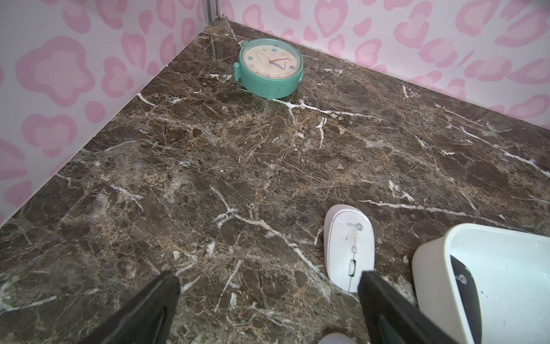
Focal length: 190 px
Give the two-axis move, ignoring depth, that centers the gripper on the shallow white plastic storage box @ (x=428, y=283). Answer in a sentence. I'd say 17.5 centimetres to the right and 11.0 centimetres down.
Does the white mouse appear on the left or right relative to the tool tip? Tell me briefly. Right, I think.
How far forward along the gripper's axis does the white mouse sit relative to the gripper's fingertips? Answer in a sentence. I'd say 10.1 centimetres.
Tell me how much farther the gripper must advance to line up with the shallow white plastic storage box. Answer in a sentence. It's 7.3 centimetres.
